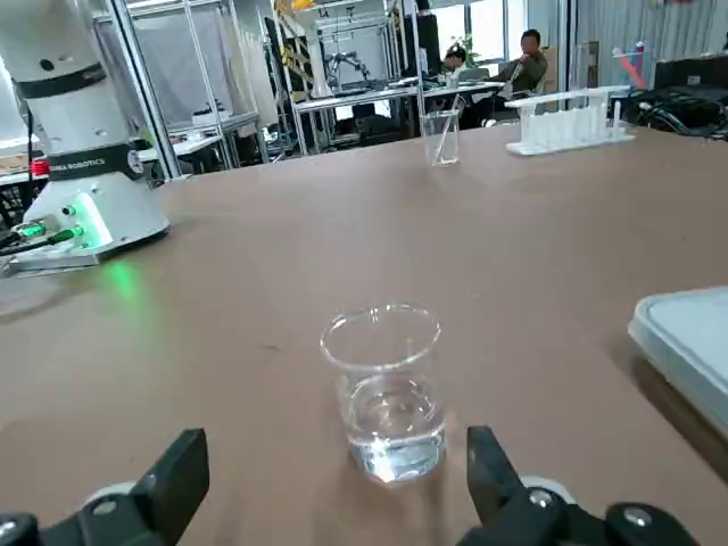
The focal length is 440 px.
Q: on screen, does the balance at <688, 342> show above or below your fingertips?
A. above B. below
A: A
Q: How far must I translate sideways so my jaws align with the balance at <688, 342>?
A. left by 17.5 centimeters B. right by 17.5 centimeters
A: B
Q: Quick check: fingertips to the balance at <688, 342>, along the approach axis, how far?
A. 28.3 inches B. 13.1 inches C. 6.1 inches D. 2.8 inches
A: D
